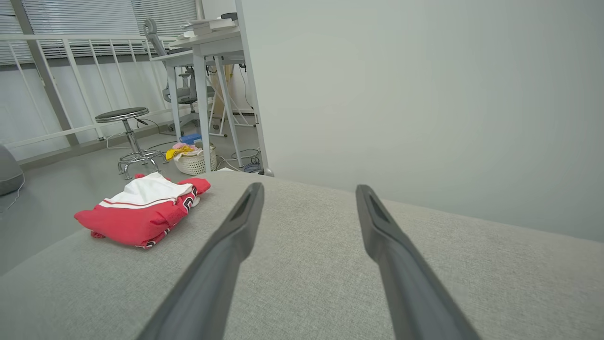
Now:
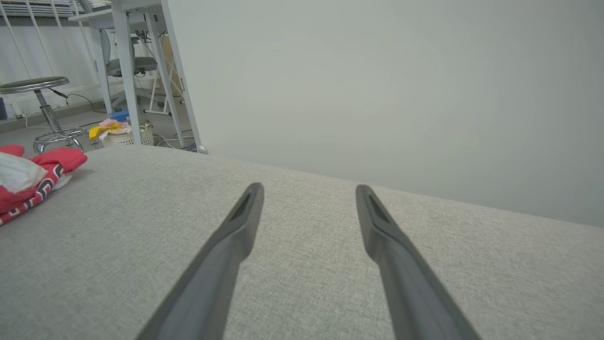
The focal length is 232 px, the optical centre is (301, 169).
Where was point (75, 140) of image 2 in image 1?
[152, 161]
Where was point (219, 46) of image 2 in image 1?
[291, 88]
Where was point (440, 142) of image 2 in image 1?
[494, 168]
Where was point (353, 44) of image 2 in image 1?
[411, 86]
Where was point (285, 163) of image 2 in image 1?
[345, 183]
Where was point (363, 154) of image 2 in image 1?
[420, 177]
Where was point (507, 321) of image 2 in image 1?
[551, 307]
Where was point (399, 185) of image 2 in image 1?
[455, 205]
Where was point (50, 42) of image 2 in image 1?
[127, 76]
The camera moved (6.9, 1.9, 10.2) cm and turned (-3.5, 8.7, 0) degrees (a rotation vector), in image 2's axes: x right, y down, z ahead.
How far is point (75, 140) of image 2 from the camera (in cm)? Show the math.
Same point in image 1: (152, 161)
Lens distortion: too large to triangulate
Depth ≈ 142.2 cm
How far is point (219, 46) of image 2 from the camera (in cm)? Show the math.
Same point in image 1: (291, 88)
Lens distortion: small
Without the rotation = (291, 88) rotated by (3.5, -8.7, 0) degrees = (255, 70)
Disparity in x = 255 - 219 = 36 px
Pixels from centre = 255 - 301 = -46 px
Depth = (focal length × move right - pixels from centre × move ahead) / disparity = (232 × 6.9 - (-46) × 10.2) / 36 = (1600.8 - (-469.2)) / 36 = 2070 / 36 = 57.5 cm
